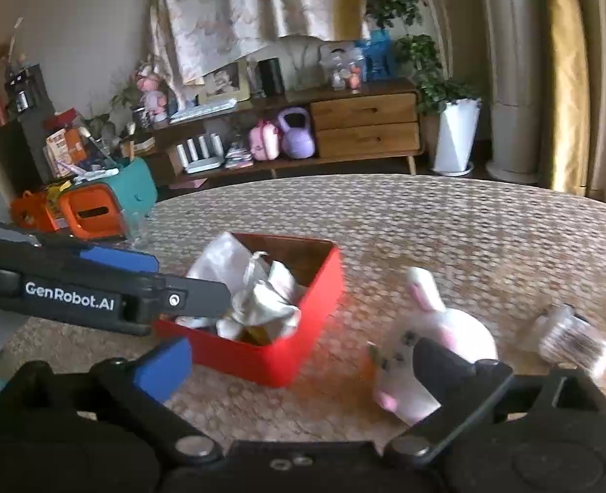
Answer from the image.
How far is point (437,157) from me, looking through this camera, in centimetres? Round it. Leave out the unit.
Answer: 173
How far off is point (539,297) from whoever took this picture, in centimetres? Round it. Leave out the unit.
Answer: 38
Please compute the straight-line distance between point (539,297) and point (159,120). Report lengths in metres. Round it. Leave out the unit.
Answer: 2.19
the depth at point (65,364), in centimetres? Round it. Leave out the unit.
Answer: 43
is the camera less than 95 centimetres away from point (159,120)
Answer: No.
